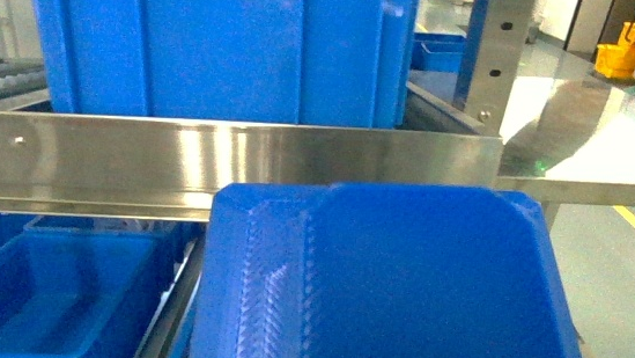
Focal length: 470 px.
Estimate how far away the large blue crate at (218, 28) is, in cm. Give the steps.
Real size: about 31.6 cm
Edge pixels: (38, 28), (413, 28)
Apparent size = 413 - 38 = 375 px
Distance from the camera = focal length * real size / apparent size = 470 * 31.6 / 375 = 39.6 cm
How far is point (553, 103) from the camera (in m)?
1.021
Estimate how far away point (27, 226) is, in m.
1.085
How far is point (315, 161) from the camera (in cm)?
42.4
